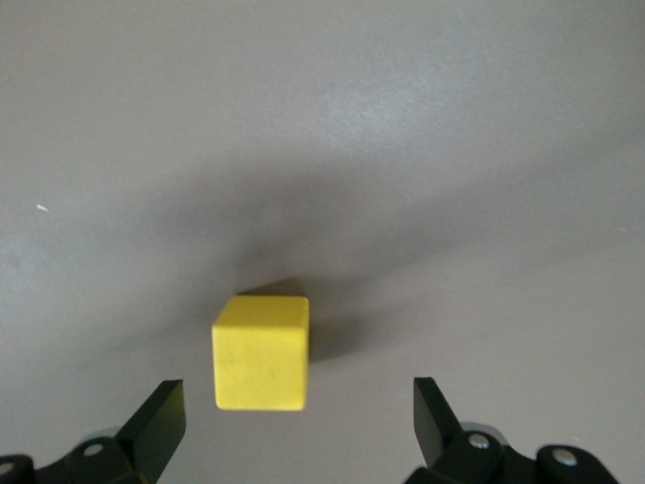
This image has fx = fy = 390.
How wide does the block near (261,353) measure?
5.2 cm
